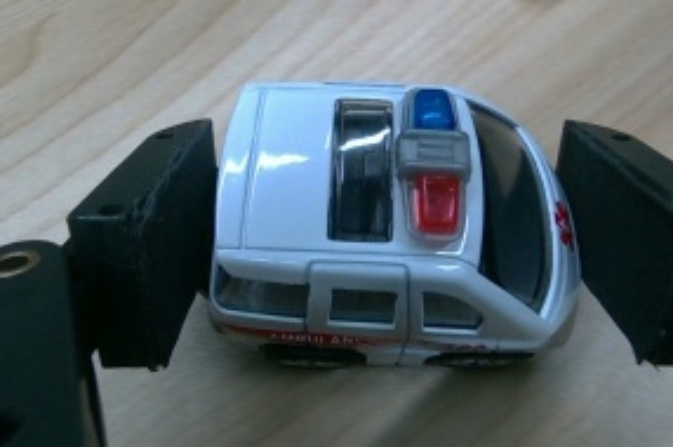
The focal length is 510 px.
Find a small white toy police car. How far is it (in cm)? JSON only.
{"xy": [394, 250], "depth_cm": 7.4}
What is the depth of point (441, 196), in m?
0.075
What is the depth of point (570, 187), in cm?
9.0
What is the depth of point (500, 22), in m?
0.134
